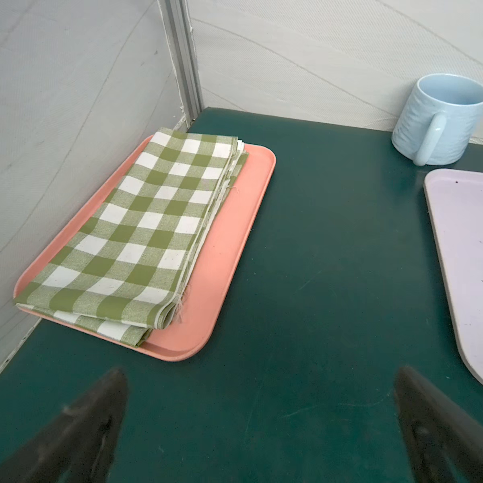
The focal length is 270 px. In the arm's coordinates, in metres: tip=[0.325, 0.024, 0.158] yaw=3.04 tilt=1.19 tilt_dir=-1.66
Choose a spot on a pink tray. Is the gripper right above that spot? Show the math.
Pink tray: pixel (224, 271)
Spot straight below the gripper: (264, 441)
Offset right in the picture: about -0.041 m
Offset up in the picture: about 0.141 m
Picture right, in the arm's axes = (cos(yaw), sin(yaw)) = (cos(3.04), sin(3.04)) = (-0.995, 0.101)
Picture up, in the arm's axes = (-sin(yaw), cos(yaw)) = (-0.101, -0.995)
Move = offset right * picture right + offset up * picture up = -0.041 * (-0.995, 0.101) + 0.141 * (-0.101, -0.995) = (0.027, -0.144) m
Target = tip + move = (0.325, 0.024) + (0.027, -0.144) = (0.352, -0.120) m
Distance to move = sqrt(0.027^2 + (-0.144)^2) = 0.147 m
Lined up (within 0.02 m)? 0.147 >= 0.02, so no
